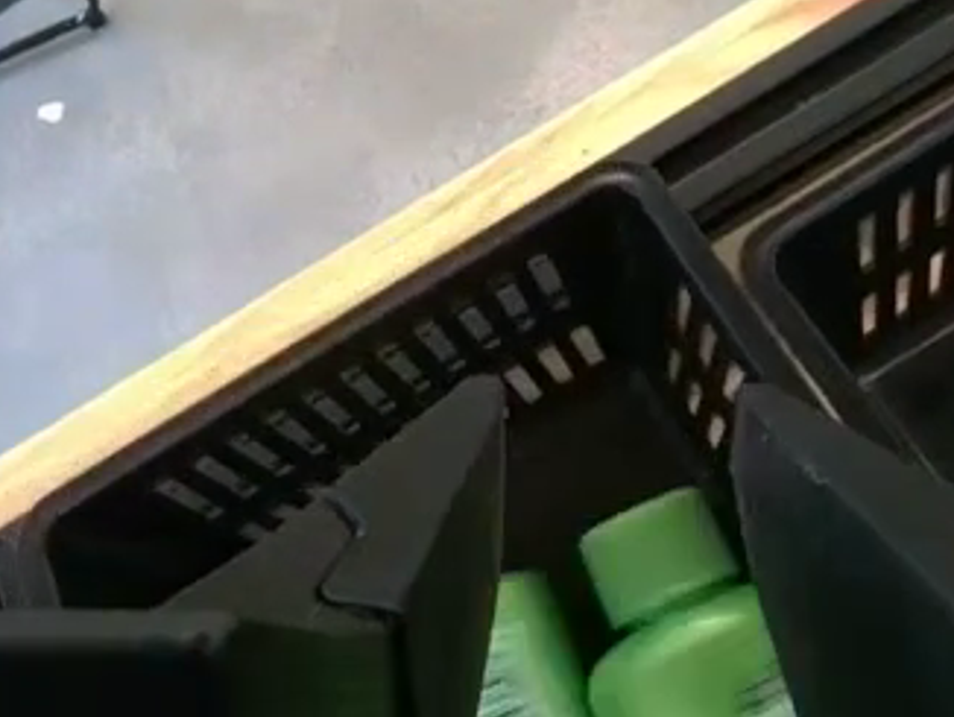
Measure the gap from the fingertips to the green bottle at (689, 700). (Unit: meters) Close to 0.051m.
